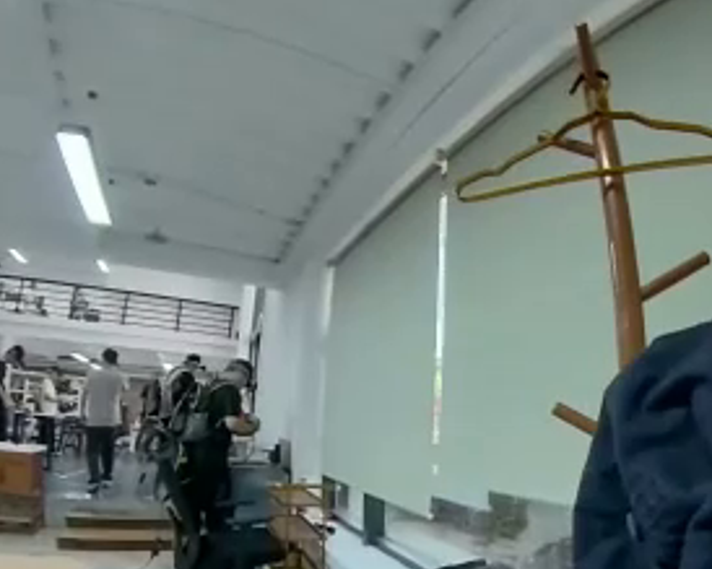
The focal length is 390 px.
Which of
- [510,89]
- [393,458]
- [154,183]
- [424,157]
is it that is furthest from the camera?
[154,183]

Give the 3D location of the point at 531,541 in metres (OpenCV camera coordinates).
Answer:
(0.672, 1.011, 1.223)

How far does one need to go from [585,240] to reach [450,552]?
1.65 m

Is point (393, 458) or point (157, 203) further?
point (157, 203)

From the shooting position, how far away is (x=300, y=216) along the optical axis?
3.62 meters

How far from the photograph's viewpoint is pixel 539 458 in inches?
42.27

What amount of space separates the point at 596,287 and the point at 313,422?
269.2 centimetres

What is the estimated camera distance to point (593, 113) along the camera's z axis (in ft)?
1.55

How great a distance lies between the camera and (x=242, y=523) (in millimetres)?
2124

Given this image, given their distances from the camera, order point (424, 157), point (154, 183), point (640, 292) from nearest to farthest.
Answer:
point (640, 292) < point (424, 157) < point (154, 183)

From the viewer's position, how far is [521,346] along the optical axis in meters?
1.29

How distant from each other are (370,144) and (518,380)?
179.0cm

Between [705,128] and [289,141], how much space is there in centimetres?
258.1

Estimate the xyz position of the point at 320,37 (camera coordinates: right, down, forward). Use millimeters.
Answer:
(-207, -1210, 1902)

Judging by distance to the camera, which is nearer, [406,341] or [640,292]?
[640,292]

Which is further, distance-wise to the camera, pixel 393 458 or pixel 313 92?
pixel 313 92

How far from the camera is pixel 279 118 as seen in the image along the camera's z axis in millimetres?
2481

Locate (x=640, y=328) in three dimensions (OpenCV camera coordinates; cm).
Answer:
(31.3, 3.6, 36.4)

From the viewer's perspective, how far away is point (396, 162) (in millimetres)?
2388

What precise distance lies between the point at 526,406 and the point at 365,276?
5.865 ft

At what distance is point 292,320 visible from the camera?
12.658 feet

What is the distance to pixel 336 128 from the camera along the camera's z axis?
8.325 feet

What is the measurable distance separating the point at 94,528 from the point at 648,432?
4.31 metres
